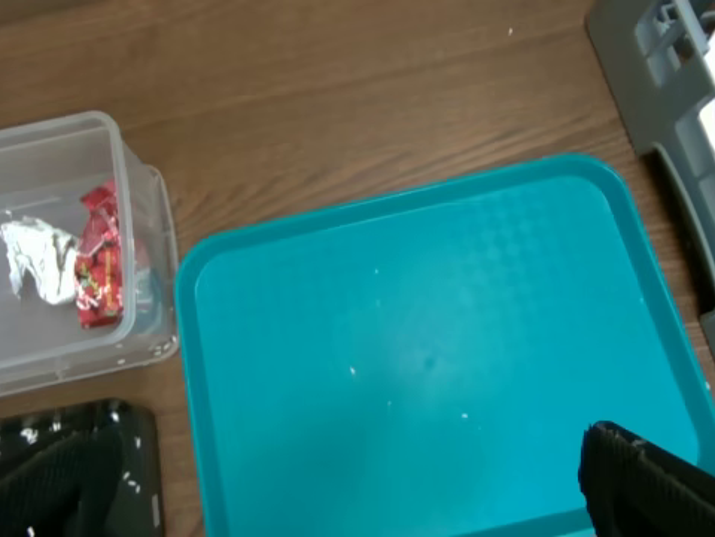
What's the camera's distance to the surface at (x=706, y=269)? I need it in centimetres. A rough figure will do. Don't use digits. Thirty-nine centimetres.
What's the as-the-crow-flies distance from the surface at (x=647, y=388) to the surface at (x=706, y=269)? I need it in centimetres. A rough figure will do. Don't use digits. Eleven centimetres.
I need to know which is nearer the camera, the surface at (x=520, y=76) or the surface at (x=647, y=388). The surface at (x=647, y=388).
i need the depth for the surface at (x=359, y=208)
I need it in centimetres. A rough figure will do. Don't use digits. Forty-four centimetres.
